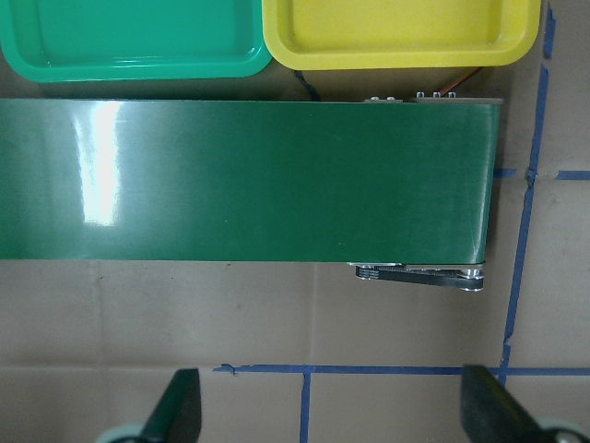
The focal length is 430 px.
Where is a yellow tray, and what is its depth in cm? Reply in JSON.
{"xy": [310, 34], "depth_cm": 42.7}
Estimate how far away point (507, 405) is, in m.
0.116
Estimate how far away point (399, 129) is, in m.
0.381
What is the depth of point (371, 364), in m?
0.511
